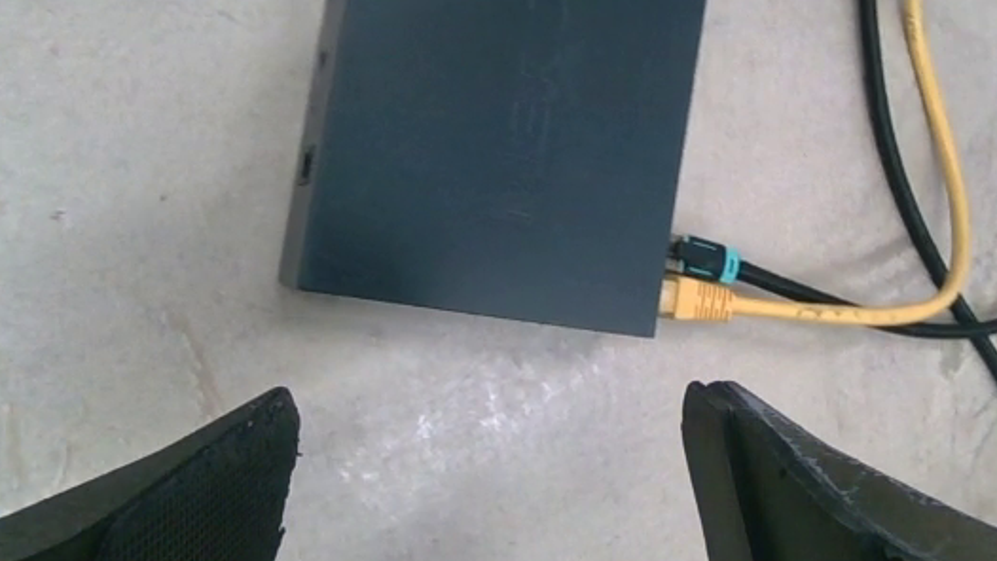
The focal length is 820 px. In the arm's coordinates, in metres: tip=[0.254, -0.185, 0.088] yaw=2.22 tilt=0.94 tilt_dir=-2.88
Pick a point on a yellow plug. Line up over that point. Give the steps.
Yellow plug: pixel (694, 298)
Going straight down, the gripper lands at: (382, 354)
Offset right in the picture ~ 0.091 m
Offset up in the picture ~ 0.014 m
Picture right, in the arm's axes = (cos(yaw), sin(yaw)) = (cos(2.22), sin(2.22)) = (-0.605, 0.797)
Picture up, in the arm's axes = (-sin(yaw), cos(yaw)) = (-0.797, -0.605)
Move = offset right * picture right + offset up * picture up = 0.091 * (-0.605, 0.797) + 0.014 * (-0.797, -0.605) = (-0.066, 0.064) m
Target = tip + move = (0.254, -0.185) + (-0.066, 0.064) = (0.188, -0.121) m
Distance to move = sqrt((-0.066)**2 + 0.064**2) = 0.092 m
Already lined up (within 0.02 m)? 0.092 >= 0.02, so no
